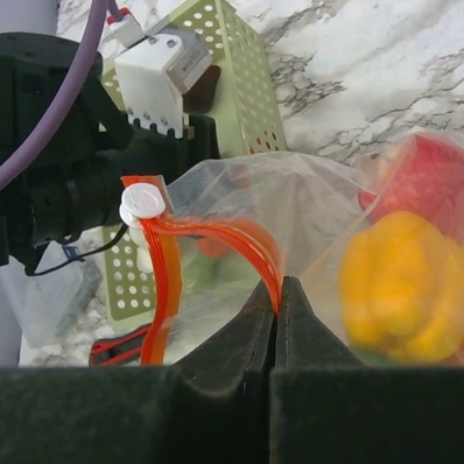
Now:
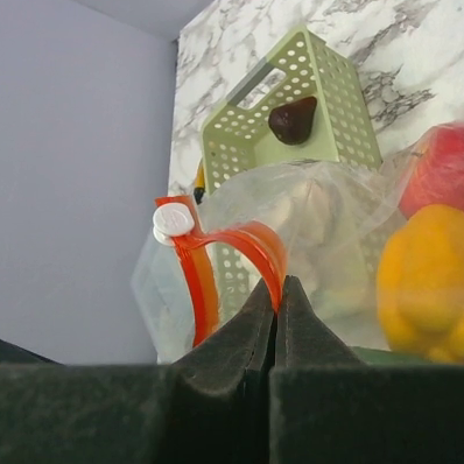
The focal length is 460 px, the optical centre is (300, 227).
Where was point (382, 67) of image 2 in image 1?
[295, 51]
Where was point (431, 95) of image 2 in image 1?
[343, 87]
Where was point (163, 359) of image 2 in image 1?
[30, 339]
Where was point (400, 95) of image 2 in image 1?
[311, 82]
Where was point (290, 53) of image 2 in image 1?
[197, 15]
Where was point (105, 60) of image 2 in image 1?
out of view
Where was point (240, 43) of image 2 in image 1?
out of view
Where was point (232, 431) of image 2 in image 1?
on the gripper
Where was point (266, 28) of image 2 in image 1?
out of view
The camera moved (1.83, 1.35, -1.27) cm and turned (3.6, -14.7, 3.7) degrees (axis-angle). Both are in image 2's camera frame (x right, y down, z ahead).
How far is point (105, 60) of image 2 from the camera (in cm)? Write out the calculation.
In image 1: out of view, so can't triangulate
Depth ≈ 84.5 cm
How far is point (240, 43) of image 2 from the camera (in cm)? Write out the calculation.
In image 1: out of view, so can't triangulate
Depth ≈ 71.0 cm
